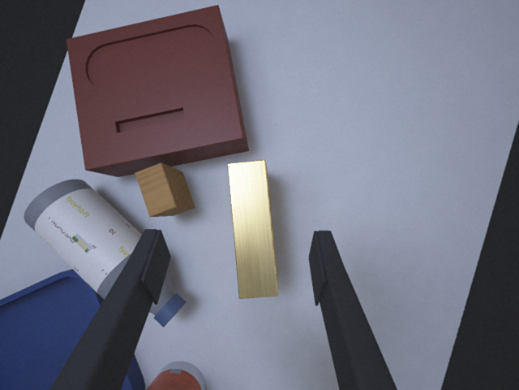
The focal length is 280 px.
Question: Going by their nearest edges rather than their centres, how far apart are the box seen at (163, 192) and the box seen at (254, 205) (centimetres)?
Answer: 5.2

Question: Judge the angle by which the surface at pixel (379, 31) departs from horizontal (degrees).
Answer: 0

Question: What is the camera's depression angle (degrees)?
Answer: 85

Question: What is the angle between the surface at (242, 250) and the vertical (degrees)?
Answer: 90

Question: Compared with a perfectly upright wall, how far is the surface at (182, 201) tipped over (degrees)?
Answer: 0

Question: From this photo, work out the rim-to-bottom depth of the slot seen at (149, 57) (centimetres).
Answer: 0.3

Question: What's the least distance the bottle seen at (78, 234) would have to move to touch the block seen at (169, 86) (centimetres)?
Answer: 1.9

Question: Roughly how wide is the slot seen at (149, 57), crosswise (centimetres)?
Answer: 4.6

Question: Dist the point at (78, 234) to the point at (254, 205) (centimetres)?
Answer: 16.3

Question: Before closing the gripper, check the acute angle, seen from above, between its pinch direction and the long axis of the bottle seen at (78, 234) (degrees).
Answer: 41

